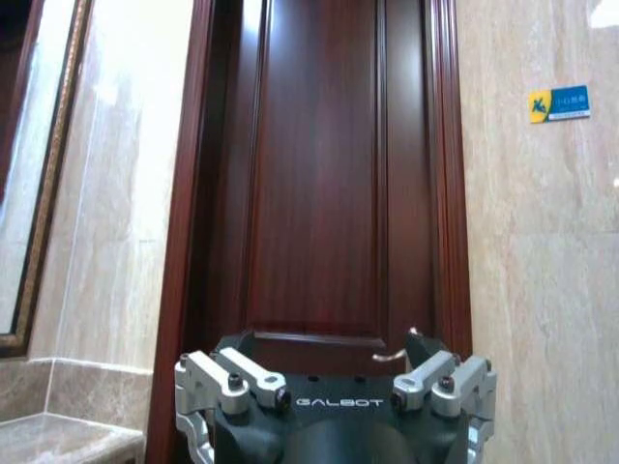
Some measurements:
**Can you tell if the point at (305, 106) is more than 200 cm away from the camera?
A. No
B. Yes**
A

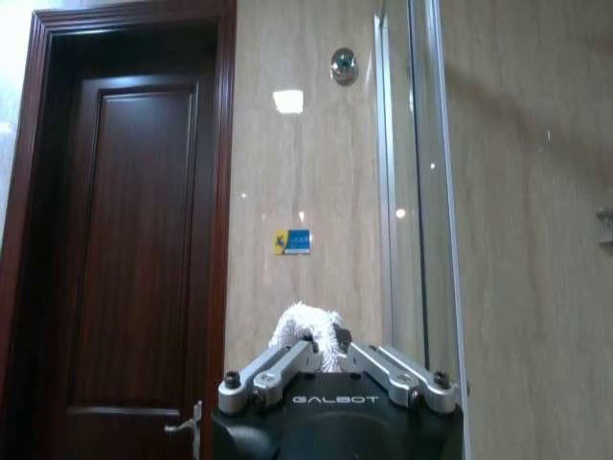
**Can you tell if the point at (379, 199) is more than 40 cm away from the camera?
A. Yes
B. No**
A

